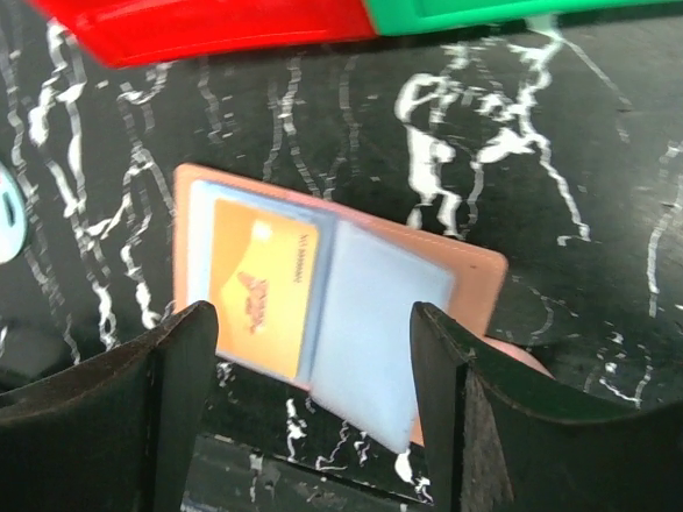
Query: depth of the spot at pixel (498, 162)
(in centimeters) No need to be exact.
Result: I'd estimate 20 cm.
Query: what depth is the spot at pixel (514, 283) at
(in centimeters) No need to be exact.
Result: About 21 cm.
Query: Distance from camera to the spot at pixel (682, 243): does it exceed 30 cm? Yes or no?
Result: no
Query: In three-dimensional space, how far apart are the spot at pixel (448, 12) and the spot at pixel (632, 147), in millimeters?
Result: ~82 mm
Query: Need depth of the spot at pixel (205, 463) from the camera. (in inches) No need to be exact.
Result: Approximately 13 in.
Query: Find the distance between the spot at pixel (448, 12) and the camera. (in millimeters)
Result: I'd say 151 mm.
